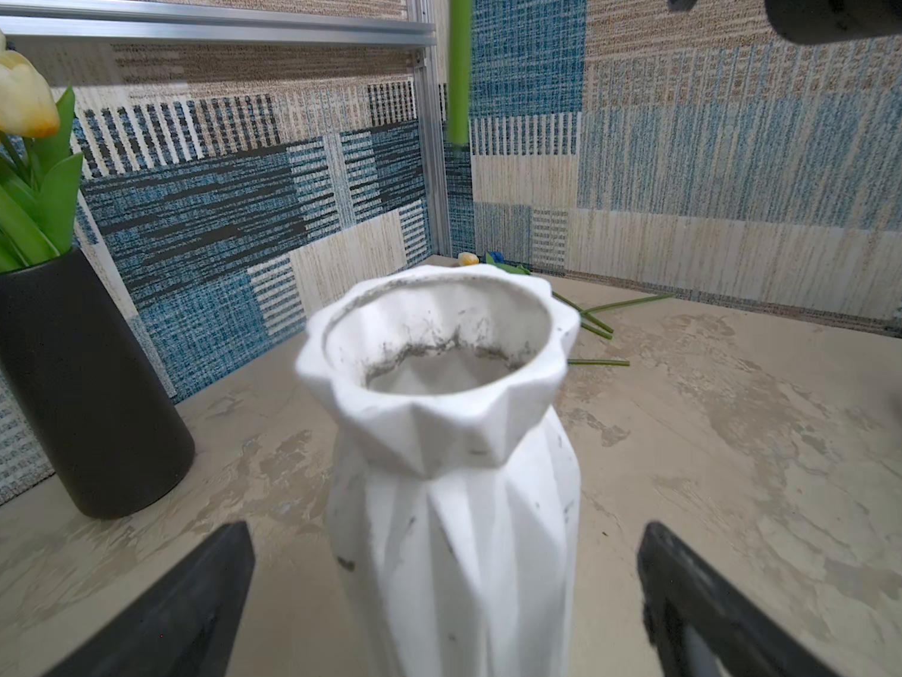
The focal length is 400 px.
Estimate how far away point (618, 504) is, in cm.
32.4
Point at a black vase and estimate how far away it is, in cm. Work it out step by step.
Location: (115, 438)
Edges: (18, 270), (151, 503)
Apparent span = sqrt((151 - 18)^2 + (503 - 270)^2) = 268 px
True span: about 20.9 cm
Distance = focal length * true span / apparent span = 400 * 20.9 / 268 = 31.2 cm
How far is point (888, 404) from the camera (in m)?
0.39
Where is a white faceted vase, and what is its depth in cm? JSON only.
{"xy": [433, 359], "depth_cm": 13.8}
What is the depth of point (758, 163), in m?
0.53
